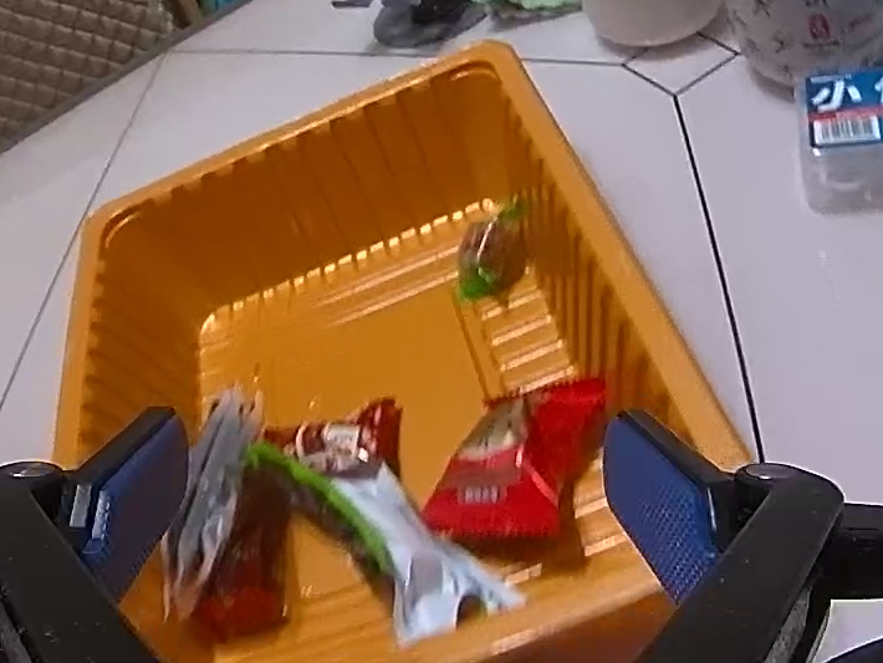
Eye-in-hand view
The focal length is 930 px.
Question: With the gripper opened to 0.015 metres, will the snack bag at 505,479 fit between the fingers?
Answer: no

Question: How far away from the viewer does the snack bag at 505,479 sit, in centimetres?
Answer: approximately 28.0 centimetres

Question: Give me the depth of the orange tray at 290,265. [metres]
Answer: approximately 0.442 metres

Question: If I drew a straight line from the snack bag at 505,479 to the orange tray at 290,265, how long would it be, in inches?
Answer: approximately 7.5 inches

